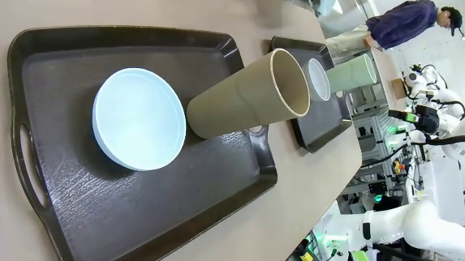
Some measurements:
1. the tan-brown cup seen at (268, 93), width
0.071 m
